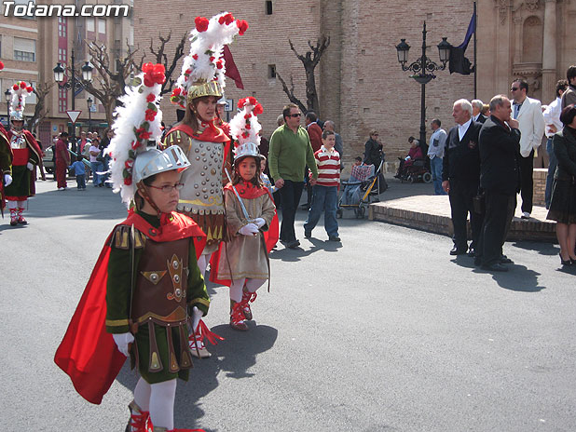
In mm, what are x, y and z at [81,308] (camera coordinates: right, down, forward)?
(-1148, 516, 4210)

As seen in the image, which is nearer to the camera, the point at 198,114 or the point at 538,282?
the point at 198,114

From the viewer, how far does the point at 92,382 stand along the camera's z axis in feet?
13.3

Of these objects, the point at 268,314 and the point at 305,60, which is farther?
the point at 305,60

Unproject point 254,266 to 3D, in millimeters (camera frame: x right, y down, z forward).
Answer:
(-292, 448, 6672)

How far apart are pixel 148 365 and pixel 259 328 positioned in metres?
3.03

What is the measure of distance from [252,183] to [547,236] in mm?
6625

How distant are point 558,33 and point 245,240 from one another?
2356 centimetres

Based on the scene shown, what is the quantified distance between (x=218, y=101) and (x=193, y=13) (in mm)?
38939

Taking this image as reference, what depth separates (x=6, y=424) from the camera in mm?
4656

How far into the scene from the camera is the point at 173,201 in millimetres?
4120

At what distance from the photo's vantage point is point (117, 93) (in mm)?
45150

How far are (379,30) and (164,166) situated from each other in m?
34.3

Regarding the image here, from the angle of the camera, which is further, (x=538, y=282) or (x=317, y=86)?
(x=317, y=86)

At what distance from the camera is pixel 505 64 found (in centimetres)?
2766

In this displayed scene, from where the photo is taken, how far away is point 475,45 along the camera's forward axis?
94.8 feet

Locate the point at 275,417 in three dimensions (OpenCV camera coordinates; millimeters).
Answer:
(-78, 1253, 4696)

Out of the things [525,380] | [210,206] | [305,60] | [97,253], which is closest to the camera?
[525,380]

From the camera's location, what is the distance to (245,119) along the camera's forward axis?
277 inches

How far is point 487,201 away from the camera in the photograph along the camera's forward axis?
9601 mm

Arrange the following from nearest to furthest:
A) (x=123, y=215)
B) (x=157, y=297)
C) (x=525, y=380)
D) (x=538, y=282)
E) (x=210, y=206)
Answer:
(x=157, y=297) < (x=525, y=380) < (x=210, y=206) < (x=538, y=282) < (x=123, y=215)

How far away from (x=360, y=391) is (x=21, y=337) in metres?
3.14

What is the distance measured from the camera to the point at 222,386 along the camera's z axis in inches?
210
